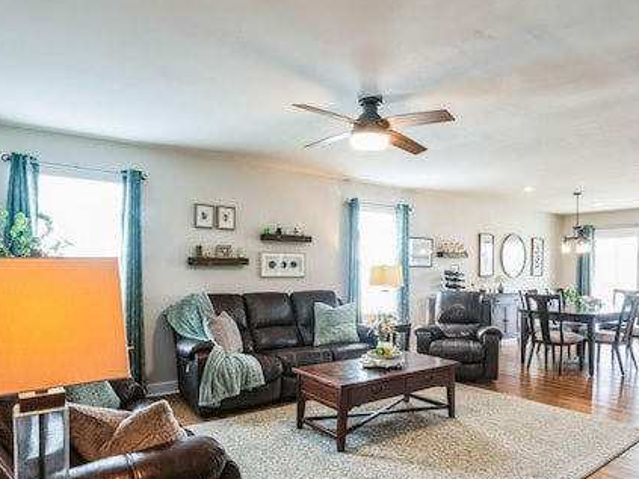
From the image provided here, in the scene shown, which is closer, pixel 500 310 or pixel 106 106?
pixel 106 106

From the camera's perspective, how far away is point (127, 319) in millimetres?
4743

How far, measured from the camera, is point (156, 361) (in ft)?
16.4

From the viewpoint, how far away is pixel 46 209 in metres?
4.64

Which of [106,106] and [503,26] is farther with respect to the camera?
[106,106]

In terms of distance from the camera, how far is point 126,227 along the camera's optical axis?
4835 mm

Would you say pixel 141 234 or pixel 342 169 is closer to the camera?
pixel 141 234

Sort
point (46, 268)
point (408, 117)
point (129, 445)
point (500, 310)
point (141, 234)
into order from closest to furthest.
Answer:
point (46, 268) → point (129, 445) → point (408, 117) → point (141, 234) → point (500, 310)

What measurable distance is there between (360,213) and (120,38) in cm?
439

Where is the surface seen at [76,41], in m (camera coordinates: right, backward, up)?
(-1.33, -2.81, 1.08)

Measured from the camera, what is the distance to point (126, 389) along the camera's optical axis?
10.3ft

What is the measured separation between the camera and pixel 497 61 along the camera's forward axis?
8.97ft

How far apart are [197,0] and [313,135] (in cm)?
223

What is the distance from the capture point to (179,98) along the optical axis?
365cm

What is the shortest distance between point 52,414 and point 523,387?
4839 millimetres

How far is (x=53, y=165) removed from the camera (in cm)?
467

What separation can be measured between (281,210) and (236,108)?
225 centimetres

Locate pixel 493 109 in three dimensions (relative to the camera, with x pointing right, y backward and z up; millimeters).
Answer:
(1344, -3536, 994)

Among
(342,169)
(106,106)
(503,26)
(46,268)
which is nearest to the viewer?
(46,268)

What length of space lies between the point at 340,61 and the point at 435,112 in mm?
649

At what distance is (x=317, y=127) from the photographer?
4221mm

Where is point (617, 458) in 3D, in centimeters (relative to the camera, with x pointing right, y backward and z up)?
(207, -298, -152)

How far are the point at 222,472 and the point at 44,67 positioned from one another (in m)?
2.75
